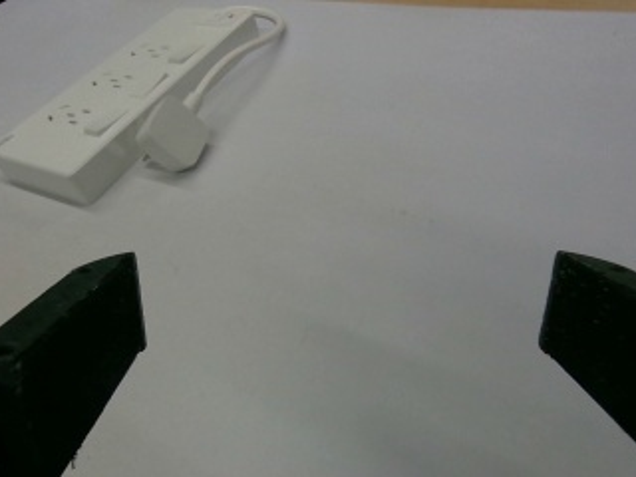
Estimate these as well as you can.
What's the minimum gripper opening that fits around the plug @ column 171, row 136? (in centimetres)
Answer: approx. 3.6 centimetres
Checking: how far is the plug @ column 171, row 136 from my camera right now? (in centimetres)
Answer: approx. 25.5 centimetres
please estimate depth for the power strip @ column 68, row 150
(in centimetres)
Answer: approx. 26.4 centimetres
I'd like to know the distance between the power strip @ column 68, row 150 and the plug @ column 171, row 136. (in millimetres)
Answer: approx. 67 millimetres
